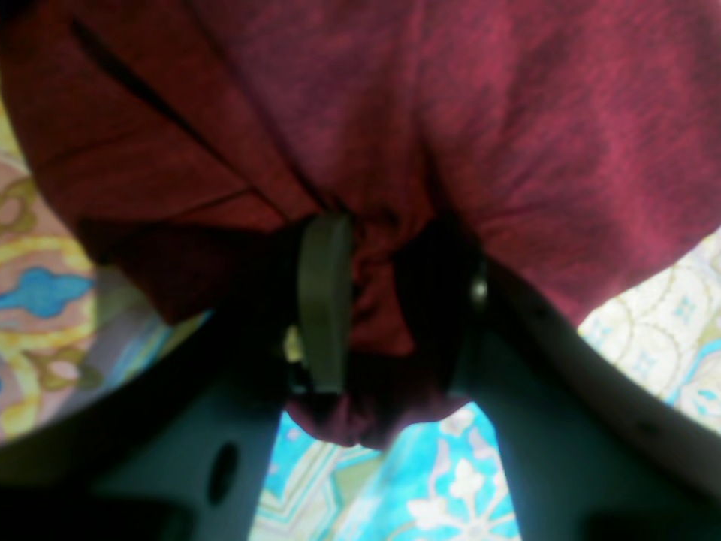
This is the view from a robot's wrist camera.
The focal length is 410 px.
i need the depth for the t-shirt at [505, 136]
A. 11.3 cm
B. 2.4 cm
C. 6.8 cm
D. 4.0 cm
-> A. 11.3 cm
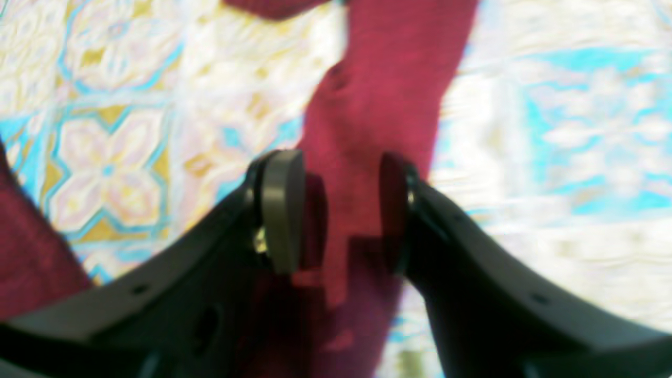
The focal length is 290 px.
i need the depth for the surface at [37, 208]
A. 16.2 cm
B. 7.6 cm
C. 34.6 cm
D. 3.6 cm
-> A. 16.2 cm
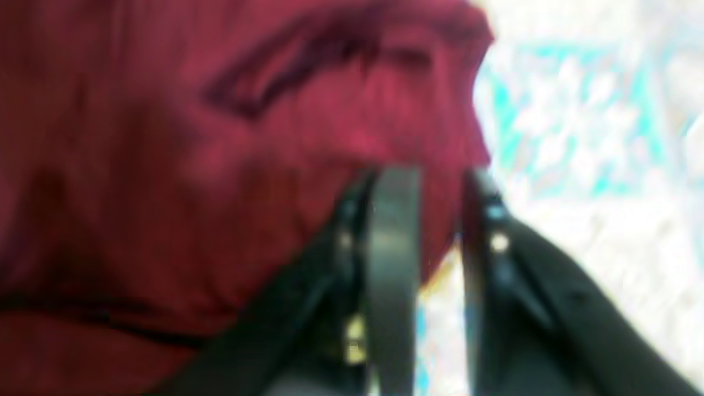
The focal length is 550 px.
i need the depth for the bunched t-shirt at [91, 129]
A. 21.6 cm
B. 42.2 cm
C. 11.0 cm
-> A. 21.6 cm
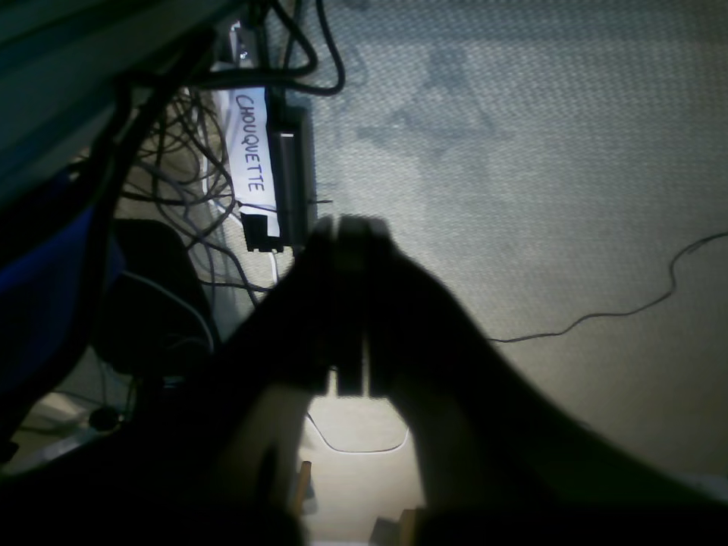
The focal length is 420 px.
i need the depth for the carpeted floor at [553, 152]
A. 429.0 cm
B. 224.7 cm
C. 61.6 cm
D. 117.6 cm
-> C. 61.6 cm
